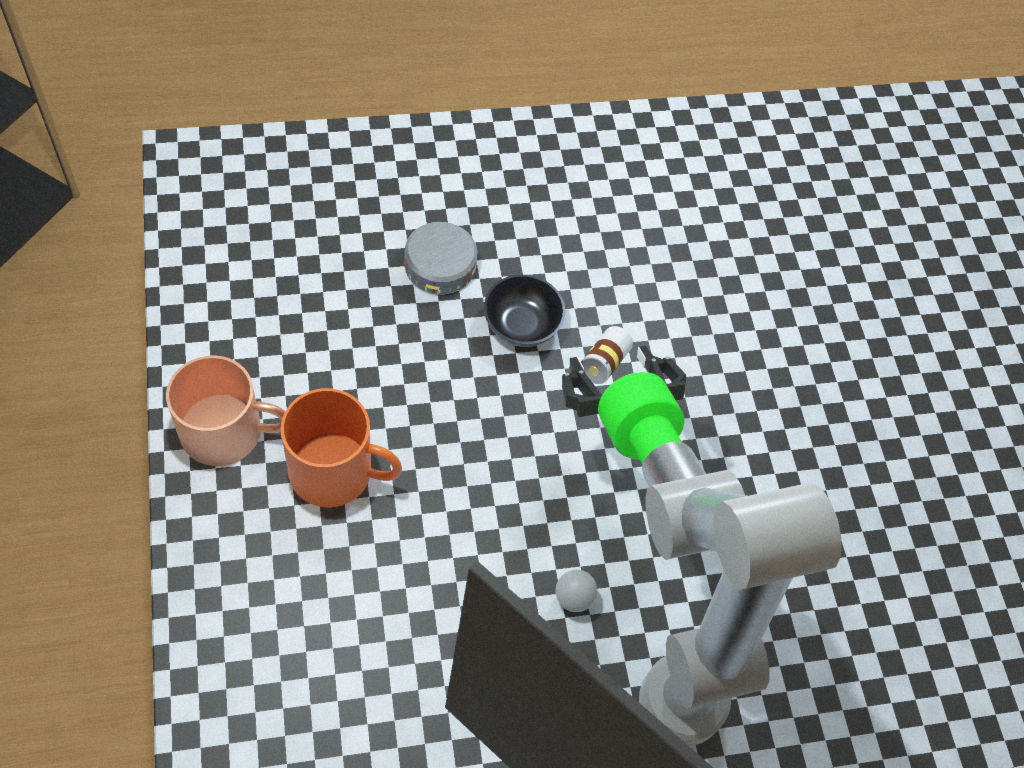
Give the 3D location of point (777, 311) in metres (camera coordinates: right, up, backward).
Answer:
(0.319, 0.087, -1.433)

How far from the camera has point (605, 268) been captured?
1.44m

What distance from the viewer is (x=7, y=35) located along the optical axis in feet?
8.16

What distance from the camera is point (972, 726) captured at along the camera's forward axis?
121.1 cm

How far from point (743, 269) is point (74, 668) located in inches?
47.80

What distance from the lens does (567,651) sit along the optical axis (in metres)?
0.73

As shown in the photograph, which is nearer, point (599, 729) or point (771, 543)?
point (599, 729)

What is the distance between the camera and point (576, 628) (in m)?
1.22

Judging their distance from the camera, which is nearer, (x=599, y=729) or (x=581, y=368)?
(x=599, y=729)

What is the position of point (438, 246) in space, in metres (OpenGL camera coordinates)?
(-0.086, 0.160, -1.391)

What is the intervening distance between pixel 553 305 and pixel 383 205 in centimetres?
25.0

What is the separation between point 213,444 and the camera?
1.23 metres

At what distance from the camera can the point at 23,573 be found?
6.388ft

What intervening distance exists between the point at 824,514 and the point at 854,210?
2.499ft

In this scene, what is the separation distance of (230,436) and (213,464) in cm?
6.3

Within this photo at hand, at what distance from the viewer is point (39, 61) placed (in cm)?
246.2

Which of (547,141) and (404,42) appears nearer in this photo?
(547,141)

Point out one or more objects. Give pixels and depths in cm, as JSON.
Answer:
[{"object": "can", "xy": [440, 258], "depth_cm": 138.4}, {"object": "mug", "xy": [216, 404], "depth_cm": 130.2}]
